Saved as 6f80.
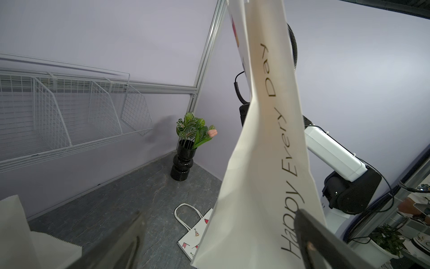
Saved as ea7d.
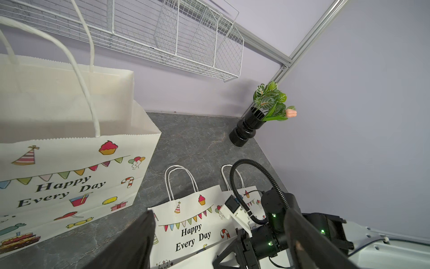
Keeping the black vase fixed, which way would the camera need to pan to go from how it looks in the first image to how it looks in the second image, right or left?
left
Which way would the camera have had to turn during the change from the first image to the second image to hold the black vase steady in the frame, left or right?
right
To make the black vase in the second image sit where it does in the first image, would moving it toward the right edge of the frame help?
no
